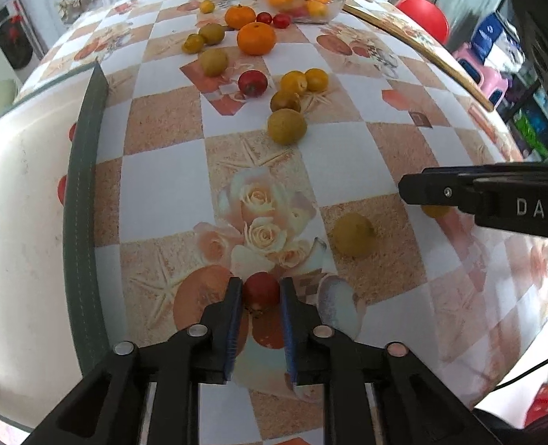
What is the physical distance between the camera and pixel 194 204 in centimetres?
14.1

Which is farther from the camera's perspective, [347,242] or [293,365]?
[347,242]

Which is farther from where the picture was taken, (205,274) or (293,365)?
(205,274)

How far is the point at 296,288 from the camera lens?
0.131 metres

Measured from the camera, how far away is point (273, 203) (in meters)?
0.147

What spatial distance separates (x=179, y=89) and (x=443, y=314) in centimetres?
27.4

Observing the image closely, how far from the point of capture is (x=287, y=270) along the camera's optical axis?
13.4 cm

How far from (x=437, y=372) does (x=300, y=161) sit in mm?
180

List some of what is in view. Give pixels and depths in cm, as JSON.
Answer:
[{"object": "small red fruit", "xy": [261, 290], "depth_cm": 11.5}]

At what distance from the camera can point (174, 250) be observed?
5.15 inches

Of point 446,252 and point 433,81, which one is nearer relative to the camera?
point 446,252

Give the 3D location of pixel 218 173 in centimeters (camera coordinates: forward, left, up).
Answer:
(15.0, 3.6, 3.1)

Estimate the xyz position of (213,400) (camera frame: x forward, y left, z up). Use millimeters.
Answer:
(104, 32, -98)

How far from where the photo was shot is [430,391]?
0.151 ft

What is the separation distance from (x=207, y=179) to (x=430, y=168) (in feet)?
0.511

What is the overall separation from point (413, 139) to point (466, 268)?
119mm

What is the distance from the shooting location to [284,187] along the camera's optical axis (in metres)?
0.151

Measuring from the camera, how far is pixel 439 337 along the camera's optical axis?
0.411 ft
